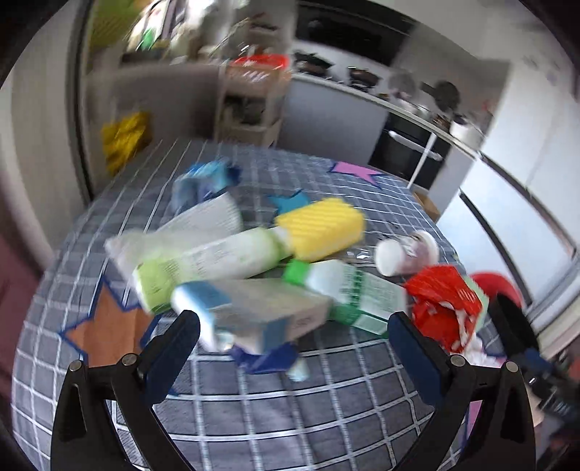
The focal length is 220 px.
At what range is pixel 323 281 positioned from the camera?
23.1 centimetres

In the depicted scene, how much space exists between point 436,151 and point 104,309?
1918 millimetres

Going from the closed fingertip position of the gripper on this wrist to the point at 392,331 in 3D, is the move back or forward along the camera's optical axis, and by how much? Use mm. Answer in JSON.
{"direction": "back", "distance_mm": 32}

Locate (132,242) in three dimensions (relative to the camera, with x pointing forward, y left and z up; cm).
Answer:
(18.0, 15.7, 0.5)

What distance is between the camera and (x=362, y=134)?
54.00 inches

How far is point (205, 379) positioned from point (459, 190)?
4.909 ft

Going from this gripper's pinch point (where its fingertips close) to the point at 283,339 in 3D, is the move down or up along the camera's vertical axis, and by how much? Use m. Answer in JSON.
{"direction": "down", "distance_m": 0.034}

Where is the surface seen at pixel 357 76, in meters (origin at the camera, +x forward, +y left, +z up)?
(1.252, -0.488, 1.272)

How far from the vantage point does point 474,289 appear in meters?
0.290

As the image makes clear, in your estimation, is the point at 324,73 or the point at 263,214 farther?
the point at 324,73

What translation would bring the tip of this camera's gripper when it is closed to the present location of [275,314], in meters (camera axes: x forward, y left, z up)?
(0.021, 0.011, -0.012)

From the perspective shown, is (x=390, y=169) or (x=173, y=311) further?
(x=390, y=169)

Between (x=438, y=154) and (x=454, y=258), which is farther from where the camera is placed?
(x=438, y=154)

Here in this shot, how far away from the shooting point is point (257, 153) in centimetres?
53.4

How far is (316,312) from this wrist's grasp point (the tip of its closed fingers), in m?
0.069

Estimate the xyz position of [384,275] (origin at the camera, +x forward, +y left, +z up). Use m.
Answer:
(0.310, -0.138, -0.041)

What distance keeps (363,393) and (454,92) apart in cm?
248.4

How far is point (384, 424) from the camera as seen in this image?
16.0cm

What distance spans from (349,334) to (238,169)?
26.5 centimetres

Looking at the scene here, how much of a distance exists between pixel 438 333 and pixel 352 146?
1503 millimetres

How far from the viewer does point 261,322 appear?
136 mm

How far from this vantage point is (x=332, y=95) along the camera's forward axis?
3.997 ft

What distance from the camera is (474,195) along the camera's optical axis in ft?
3.005

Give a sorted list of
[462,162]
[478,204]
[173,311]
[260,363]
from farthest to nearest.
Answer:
1. [462,162]
2. [478,204]
3. [173,311]
4. [260,363]

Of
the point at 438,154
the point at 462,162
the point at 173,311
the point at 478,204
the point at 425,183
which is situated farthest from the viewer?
the point at 425,183

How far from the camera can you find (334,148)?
4.825 ft

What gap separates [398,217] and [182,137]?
87.9cm
